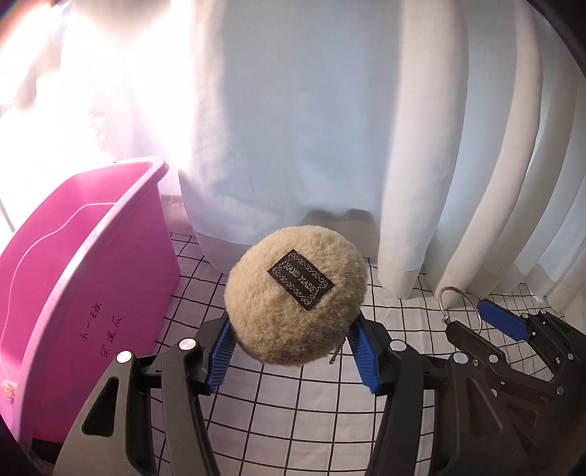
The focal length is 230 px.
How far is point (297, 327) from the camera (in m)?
0.082
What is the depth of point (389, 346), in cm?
7.3
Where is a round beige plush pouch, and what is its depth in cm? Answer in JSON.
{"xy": [297, 297], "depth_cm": 8.8}
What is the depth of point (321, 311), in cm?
8.5
